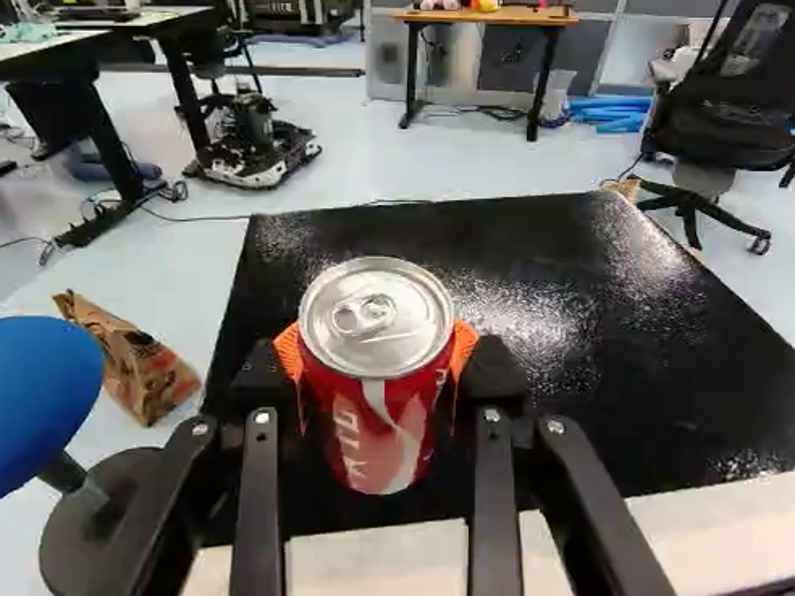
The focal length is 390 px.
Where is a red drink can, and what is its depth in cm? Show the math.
Location: (375, 322)
Edges: (304, 375), (446, 375)
Size in pixels = 446 − 304 = 142 px
Actual size ≈ 5.3 cm
Depth = focal length × actual size ÷ size in pixels = 390 × 5.3 ÷ 142 = 14.6 cm
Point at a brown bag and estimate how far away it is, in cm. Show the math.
Location: (149, 378)
Edges: (57, 294), (177, 405)
Size in pixels = √((177 − 57)² + (405 − 294)²) = 163 px
Actual size ≈ 44.1 cm
Depth = focal length × actual size ÷ size in pixels = 390 × 44.1 ÷ 163 = 105.5 cm
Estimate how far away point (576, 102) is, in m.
2.75
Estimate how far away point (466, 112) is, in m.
3.00
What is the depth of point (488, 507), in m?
0.10
